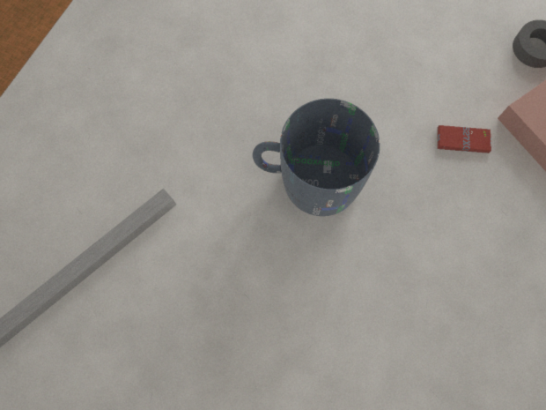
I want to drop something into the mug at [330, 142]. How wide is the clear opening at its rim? ~3.8 inches.
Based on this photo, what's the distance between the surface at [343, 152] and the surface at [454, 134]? ~5.3 inches.
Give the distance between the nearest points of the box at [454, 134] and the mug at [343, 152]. ~3.9 inches.
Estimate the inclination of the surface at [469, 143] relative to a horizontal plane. ~1°.
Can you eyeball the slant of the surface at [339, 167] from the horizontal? ~0°.
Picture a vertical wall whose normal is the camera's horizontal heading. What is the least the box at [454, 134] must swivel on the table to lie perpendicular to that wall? ~82°.
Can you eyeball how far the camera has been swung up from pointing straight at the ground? ~18°.
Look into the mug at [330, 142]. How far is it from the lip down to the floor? ~4.0 inches.
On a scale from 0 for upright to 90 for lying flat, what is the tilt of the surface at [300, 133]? ~3°.
